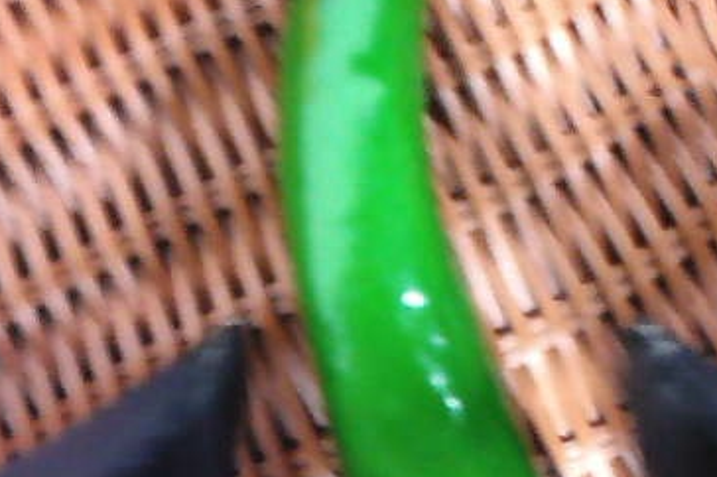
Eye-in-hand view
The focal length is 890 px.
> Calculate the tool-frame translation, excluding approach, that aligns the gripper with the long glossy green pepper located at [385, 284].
left by 0.7 centimeters; up by 1.5 centimeters
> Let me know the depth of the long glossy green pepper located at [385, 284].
12.1 centimeters
